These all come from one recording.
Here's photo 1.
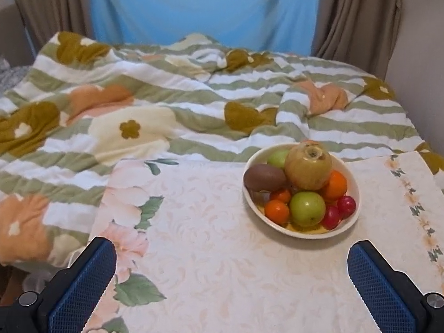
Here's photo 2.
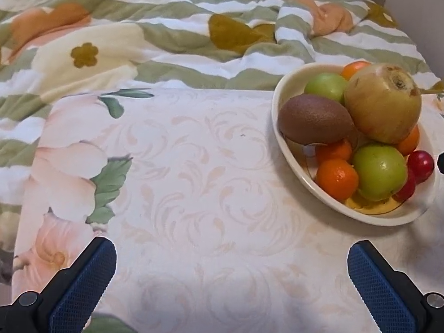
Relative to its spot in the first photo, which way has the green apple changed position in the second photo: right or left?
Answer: right
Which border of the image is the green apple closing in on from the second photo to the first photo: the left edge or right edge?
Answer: left edge
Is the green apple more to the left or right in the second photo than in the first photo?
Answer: right
